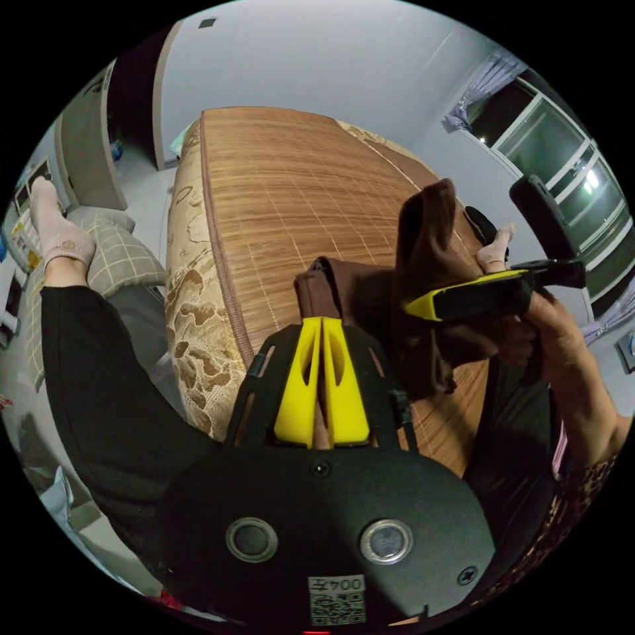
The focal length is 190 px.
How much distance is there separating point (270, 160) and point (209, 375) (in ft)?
1.700

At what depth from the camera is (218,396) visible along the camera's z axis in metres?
0.184

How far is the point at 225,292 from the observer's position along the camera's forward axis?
0.218 metres

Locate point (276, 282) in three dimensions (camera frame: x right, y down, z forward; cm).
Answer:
(-5.9, -5.7, 24.9)

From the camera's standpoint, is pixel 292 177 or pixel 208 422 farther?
pixel 292 177

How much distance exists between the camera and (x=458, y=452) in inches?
10.29

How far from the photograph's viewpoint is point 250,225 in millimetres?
269

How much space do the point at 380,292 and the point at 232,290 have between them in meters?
0.209

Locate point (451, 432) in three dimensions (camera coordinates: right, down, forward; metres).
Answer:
(0.251, 0.207, 0.267)

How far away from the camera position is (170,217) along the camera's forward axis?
10.54 inches

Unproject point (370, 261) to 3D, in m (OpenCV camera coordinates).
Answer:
(0.097, -0.118, 0.338)

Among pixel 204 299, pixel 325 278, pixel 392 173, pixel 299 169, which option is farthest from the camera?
pixel 392 173

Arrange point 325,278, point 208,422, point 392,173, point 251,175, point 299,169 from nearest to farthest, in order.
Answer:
point 208,422
point 325,278
point 251,175
point 299,169
point 392,173

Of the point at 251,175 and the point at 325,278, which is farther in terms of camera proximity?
the point at 251,175

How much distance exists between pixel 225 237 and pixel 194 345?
16.3 centimetres

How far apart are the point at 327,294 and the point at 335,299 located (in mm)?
13

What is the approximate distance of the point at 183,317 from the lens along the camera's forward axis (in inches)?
8.24

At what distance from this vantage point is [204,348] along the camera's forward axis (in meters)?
0.197

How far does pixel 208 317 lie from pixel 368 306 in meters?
0.216

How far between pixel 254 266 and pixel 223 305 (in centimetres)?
7.1

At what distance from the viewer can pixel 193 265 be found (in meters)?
0.224

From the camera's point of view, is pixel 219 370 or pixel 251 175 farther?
pixel 251 175

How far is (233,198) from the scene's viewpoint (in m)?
0.279
